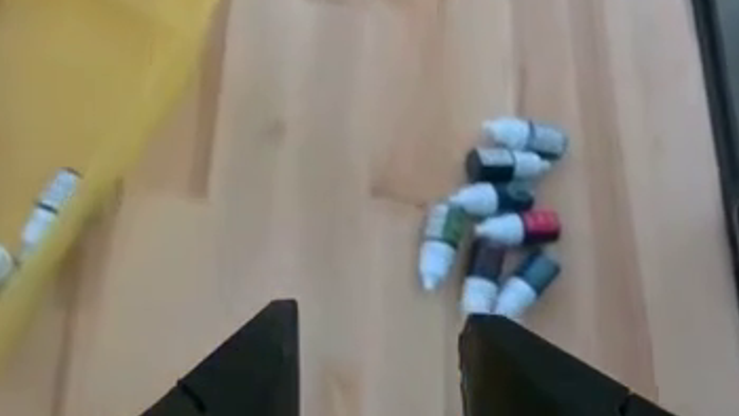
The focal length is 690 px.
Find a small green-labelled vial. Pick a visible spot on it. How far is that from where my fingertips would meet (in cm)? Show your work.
Where the fingertips would meet: at (390, 335), depth: about 11.0 cm
Small green-labelled vial: at (450, 220), depth: about 36.5 cm
Forward = object depth - fingertip depth = 36.5 - 11.0 = 25.5 cm
Right of the fingertips: about 5.6 cm
Down from the fingertips: about -1.6 cm
Distance = sqrt(forward^2 + right^2 + down^2) = sqrt(25.5^2 + 5.6^2 + (-1.6)^2) = 26.2 cm
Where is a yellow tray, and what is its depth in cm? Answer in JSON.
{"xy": [74, 30], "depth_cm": 37.4}
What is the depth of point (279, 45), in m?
0.398
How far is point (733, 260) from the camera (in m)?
0.415
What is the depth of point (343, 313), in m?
0.355
